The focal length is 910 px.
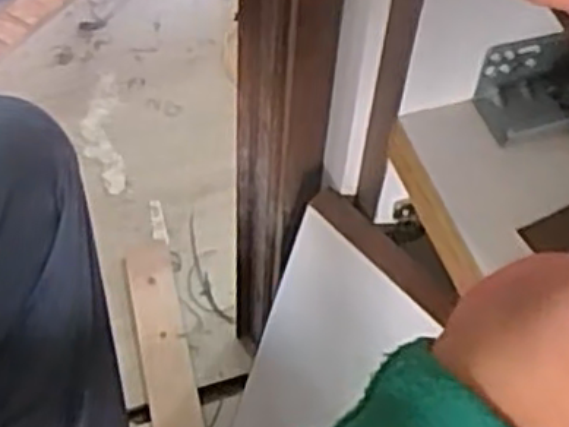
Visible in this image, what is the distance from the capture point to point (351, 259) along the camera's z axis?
65.2 cm

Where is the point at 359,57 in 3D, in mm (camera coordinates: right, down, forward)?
(47, -98, 567)

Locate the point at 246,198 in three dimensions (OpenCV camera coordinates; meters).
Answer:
(-0.035, -0.015, 0.823)

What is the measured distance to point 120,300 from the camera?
3.397 feet

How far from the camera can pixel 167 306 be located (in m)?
1.030

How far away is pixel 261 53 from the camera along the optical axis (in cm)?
65.4

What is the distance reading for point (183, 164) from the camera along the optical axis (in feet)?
3.828

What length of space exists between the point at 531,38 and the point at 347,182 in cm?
17.7

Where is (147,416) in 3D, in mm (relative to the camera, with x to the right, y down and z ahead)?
(-144, 210, 966)

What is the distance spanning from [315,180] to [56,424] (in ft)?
0.933

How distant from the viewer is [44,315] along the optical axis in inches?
26.44

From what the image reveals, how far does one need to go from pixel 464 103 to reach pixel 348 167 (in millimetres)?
112

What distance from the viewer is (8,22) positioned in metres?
1.295

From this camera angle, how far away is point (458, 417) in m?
0.235

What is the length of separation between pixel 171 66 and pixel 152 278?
361 mm

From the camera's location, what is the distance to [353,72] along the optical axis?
58.2 cm

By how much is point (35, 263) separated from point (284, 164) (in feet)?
0.659
